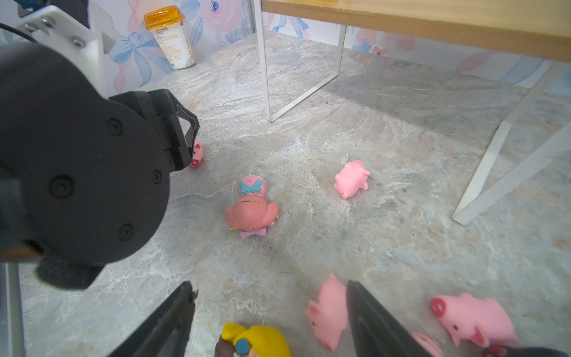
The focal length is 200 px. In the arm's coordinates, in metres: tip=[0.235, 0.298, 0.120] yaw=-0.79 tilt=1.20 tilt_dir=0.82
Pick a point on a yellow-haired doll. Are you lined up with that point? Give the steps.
Yellow-haired doll: pixel (258, 339)
Where the gripper would land, going straight down: (285, 329)
Offset right in the image ≈ -0.019 m
Offset up in the image ≈ -0.009 m
Image right, in the arm's axes = (cos(yaw), sin(yaw)) = (cos(-0.79), sin(-0.79)) = (0.704, -0.710)
Image up, in the arm's axes = (-sin(yaw), cos(yaw)) = (0.710, 0.704)
Move = offset right × image right + offset up × image up = -0.019 × (0.704, -0.710) + (-0.009) × (0.710, 0.704) = (-0.020, 0.007) m
New position = tip + move = (0.235, 0.298) + (-0.020, 0.007) = (0.215, 0.305) m
Length of the move = √((-0.020)² + 0.007²) = 0.021 m
Lined up (within 0.02 m)? 0.021 ≥ 0.02, so no
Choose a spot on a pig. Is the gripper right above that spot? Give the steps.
Pig: pixel (328, 309)
Where the gripper would land, going straight down: (285, 329)
Offset right in the image ≈ 0.035 m
Offset up in the image ≈ 0.009 m
Image right, in the arm's axes = (cos(yaw), sin(yaw)) = (cos(-0.79), sin(-0.79)) = (0.704, -0.710)
Image up, in the arm's axes = (-sin(yaw), cos(yaw)) = (0.710, 0.704)
Move = offset right × image right + offset up × image up = 0.035 × (0.704, -0.710) + 0.009 × (0.710, 0.704) = (0.031, -0.019) m
New position = tip + move = (0.235, 0.298) + (0.031, -0.019) = (0.266, 0.279) m
Length of the move = √(0.031² + (-0.019)²) = 0.036 m
Lined up (within 0.02 m)? 0.036 ≥ 0.02, so no
